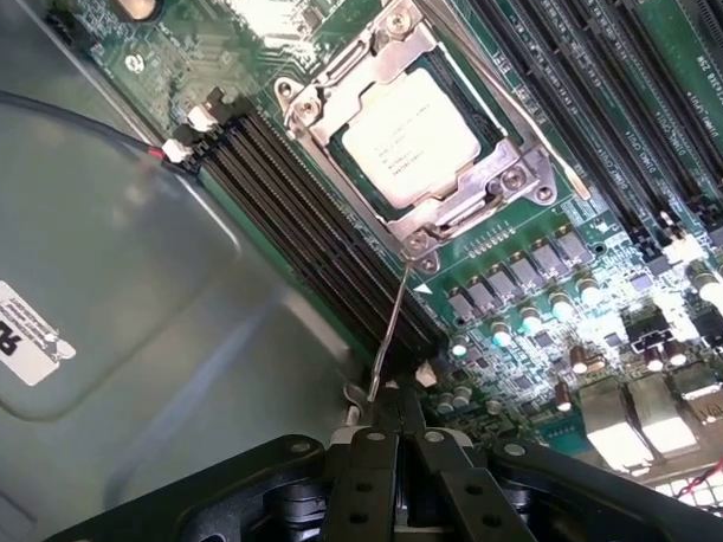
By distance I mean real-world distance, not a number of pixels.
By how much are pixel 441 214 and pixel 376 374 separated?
0.090 meters

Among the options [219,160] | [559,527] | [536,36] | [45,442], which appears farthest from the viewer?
[219,160]

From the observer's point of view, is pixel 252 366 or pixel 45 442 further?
pixel 252 366

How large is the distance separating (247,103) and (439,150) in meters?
0.082

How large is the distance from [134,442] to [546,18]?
18.8 cm

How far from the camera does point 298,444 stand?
104 mm

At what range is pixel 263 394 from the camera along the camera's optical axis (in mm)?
191

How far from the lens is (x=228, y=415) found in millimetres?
173

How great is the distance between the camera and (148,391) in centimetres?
15.3

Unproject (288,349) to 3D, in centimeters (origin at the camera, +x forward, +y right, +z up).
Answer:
(21.6, -3.4, -3.7)

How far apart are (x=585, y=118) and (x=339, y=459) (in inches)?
5.49

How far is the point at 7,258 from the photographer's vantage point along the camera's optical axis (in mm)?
140

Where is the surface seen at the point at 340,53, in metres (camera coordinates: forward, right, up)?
(0.173, -0.008, 0.081)

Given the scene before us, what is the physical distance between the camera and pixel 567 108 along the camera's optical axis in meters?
0.163

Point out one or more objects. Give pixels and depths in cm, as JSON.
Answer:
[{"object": "flat silver-grey square cpu", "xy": [410, 137], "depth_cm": 17.6}]

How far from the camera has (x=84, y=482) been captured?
4.92 inches

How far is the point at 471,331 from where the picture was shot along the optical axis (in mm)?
219

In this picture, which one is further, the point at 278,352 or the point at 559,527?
the point at 278,352
